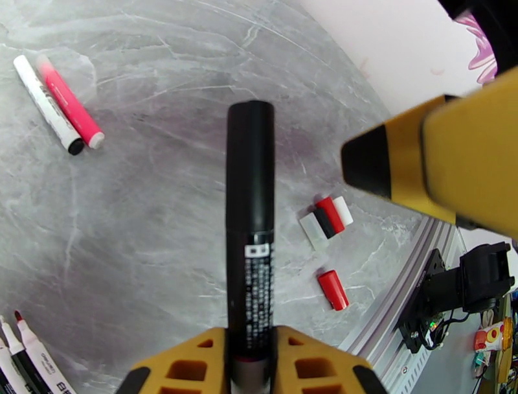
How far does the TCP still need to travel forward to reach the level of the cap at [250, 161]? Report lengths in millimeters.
14 mm

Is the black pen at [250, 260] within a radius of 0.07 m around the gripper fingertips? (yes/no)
yes

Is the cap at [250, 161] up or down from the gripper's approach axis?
up

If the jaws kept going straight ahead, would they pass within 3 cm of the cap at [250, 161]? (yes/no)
no

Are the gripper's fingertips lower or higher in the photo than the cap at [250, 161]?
lower

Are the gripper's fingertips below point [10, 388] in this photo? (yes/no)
no

